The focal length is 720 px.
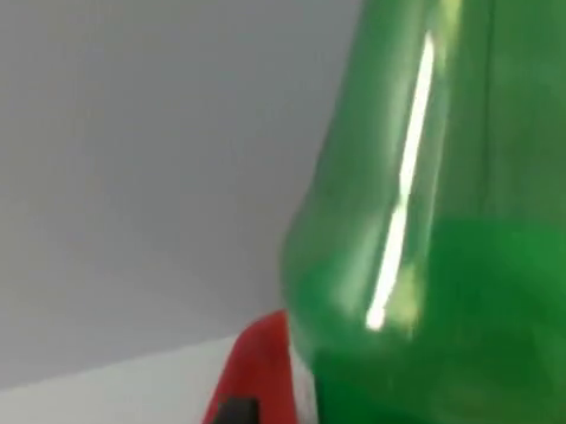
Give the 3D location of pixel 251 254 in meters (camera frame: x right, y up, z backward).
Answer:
(-0.016, -0.022, -0.373)

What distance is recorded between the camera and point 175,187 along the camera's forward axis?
0.347 m

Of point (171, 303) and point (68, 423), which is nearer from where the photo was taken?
point (68, 423)

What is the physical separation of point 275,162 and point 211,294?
0.077 m

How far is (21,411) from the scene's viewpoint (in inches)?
13.60

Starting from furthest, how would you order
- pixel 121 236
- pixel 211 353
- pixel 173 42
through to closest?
pixel 211 353 > pixel 121 236 > pixel 173 42

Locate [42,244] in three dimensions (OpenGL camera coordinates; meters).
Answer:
(-0.112, -0.015, -0.339)

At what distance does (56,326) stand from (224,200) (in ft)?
0.339

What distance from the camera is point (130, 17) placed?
311 mm

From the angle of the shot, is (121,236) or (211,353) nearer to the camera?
(121,236)

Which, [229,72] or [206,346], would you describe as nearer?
[229,72]

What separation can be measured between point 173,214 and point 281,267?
2.60 inches

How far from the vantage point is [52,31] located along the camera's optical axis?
1.000 feet

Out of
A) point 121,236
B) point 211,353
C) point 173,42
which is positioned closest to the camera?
point 173,42

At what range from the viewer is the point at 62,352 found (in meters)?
0.363

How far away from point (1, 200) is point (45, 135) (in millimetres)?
36

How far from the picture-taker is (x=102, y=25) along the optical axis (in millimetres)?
309

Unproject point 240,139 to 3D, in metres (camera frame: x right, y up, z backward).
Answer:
(-0.020, 0.035, -0.347)

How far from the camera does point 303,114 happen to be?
352 millimetres

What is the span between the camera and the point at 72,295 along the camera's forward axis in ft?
1.158

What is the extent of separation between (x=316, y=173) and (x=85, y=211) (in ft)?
0.382

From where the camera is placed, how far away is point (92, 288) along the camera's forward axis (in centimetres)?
35.5

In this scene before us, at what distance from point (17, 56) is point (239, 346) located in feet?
0.531
